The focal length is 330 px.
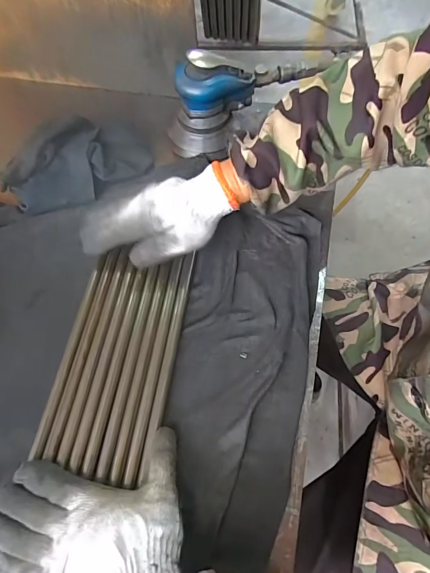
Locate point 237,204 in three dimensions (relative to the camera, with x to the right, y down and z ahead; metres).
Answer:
(0.026, -0.091, 0.373)

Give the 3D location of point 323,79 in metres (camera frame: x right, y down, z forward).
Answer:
(0.105, -0.200, 0.326)

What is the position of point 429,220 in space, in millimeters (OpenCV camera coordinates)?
(773, -238, 1190)

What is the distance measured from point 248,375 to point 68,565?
22.6 centimetres

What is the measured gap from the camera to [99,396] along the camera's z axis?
0.357m

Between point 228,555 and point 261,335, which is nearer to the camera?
point 228,555

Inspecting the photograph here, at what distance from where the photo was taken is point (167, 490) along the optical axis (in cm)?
28.9

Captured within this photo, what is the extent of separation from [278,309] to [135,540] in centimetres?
26.3

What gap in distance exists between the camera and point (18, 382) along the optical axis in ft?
1.223

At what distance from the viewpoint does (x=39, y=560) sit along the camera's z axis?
0.895 ft

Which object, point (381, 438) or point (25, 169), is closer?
point (381, 438)

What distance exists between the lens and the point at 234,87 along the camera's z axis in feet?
1.479

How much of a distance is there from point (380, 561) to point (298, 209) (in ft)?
1.360

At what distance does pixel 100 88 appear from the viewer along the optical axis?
57.5 cm

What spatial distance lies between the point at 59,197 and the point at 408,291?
0.502 meters

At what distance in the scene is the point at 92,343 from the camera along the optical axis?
37.8 cm

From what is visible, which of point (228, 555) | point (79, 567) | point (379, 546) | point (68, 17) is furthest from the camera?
point (68, 17)

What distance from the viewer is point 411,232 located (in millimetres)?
1216

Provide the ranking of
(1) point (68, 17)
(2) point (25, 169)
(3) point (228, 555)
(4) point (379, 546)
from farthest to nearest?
1. (1) point (68, 17)
2. (2) point (25, 169)
3. (4) point (379, 546)
4. (3) point (228, 555)

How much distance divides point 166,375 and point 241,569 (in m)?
0.190

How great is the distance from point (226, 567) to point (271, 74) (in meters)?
0.581

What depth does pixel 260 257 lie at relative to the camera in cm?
42.3

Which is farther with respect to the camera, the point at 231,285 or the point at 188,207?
the point at 231,285
